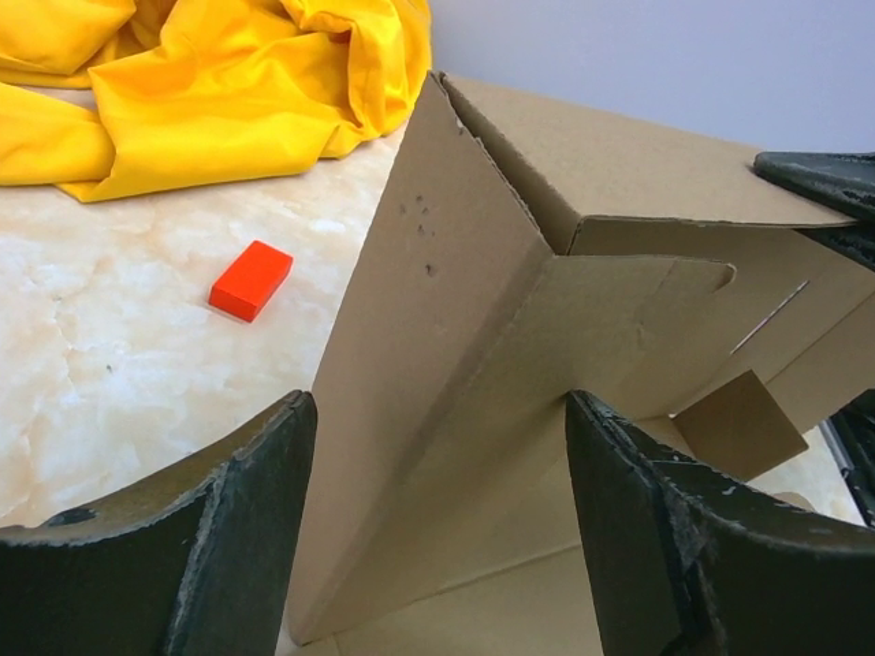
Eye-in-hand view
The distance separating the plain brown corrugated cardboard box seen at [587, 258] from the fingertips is sixty-two millimetres.
